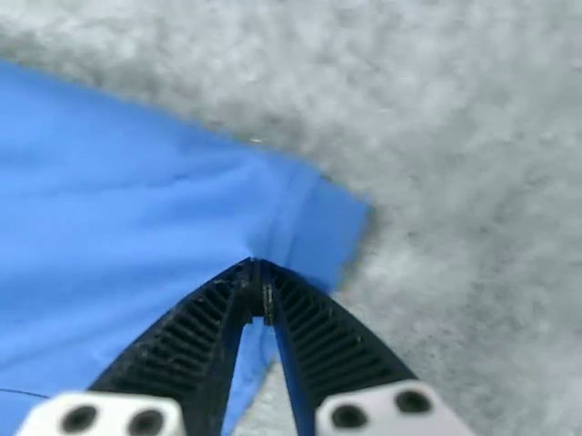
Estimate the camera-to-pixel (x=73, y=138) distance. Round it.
Maybe 12 cm.
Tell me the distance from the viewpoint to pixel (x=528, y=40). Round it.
Roughly 11 cm from the viewpoint.
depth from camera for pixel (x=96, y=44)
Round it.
12 cm.
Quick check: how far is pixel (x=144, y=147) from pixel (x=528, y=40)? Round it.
Approximately 11 cm.
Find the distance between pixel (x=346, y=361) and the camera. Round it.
It's about 9 cm away.
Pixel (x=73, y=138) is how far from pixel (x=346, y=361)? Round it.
Approximately 10 cm.
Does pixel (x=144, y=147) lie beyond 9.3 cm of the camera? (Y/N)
Y
